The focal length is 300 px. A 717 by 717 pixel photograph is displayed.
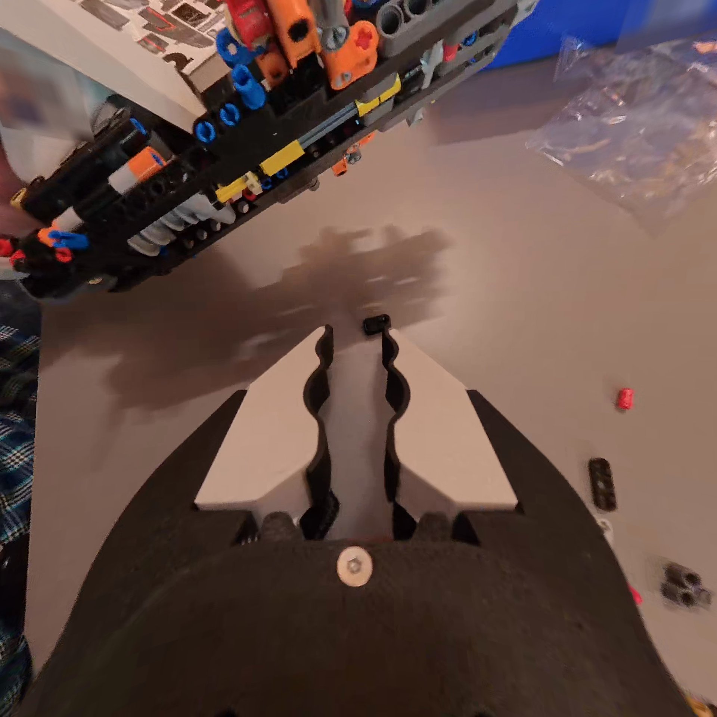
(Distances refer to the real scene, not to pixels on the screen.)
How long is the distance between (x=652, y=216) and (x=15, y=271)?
0.996ft

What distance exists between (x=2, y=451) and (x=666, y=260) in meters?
0.40

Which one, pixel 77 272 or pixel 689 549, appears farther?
pixel 689 549

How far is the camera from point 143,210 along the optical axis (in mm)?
99

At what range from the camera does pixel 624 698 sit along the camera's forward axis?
3.8cm

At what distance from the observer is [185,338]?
17.8 centimetres

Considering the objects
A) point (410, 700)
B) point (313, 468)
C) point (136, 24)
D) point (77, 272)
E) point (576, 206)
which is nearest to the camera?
point (410, 700)

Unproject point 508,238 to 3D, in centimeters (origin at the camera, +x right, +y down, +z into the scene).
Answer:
(9.0, -7.2, 18.0)

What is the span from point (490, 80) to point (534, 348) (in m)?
0.20

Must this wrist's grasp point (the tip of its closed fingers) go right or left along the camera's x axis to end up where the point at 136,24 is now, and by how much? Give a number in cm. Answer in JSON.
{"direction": "left", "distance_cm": 18.3}

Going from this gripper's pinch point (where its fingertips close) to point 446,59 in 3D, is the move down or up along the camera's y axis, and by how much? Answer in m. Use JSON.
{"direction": "up", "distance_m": 0.086}

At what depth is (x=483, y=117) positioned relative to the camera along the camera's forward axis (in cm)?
20.4

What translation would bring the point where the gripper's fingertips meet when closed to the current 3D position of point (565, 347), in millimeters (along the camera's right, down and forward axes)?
(111, 9, 10)

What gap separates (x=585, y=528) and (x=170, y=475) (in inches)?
3.44

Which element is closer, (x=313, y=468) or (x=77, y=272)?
(x=313, y=468)

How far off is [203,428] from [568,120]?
0.28 metres

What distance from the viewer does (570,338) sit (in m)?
0.16

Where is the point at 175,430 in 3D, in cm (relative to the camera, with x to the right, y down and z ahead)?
(-10.0, 3.9, 16.5)

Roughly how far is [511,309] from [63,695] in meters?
0.19

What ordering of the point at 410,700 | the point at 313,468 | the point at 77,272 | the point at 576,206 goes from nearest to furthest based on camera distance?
the point at 410,700
the point at 313,468
the point at 77,272
the point at 576,206

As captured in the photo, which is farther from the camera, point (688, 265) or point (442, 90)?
point (688, 265)

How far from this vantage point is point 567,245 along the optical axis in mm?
176

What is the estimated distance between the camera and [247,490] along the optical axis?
0.07m

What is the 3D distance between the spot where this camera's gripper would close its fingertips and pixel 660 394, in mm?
156

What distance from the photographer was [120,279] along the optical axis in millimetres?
135

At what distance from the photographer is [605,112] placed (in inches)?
7.69

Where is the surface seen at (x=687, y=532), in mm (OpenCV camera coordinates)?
(150, 79, 137)
